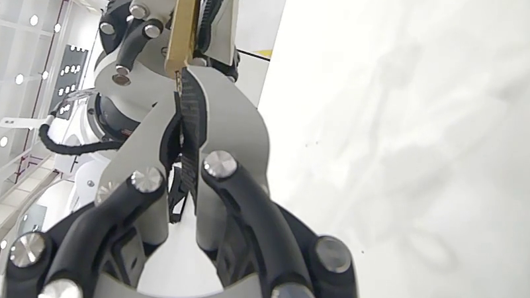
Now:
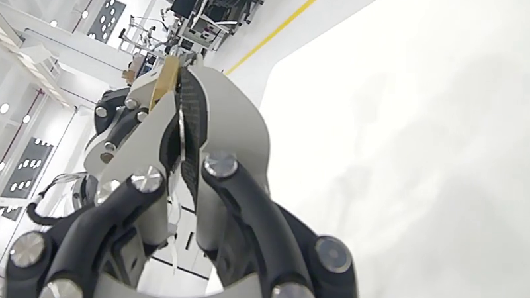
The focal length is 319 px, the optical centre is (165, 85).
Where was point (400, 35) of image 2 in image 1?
out of view
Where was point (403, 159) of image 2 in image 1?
[462, 39]
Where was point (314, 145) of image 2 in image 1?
[353, 26]
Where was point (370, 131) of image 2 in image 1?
[422, 5]
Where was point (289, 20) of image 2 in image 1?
out of view
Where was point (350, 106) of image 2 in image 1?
out of view
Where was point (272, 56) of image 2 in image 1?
out of view
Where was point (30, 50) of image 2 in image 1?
out of view
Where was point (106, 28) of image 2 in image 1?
out of view
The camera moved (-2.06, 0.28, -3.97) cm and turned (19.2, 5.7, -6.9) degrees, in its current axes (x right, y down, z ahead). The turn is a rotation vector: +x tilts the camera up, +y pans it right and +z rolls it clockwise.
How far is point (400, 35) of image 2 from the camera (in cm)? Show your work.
In image 1: out of view, so can't triangulate
Depth by eye ≈ 36.0 cm
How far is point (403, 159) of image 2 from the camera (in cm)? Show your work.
In image 1: (462, 39)
Lens distortion: too large to triangulate
Depth by eye ≈ 28.5 cm
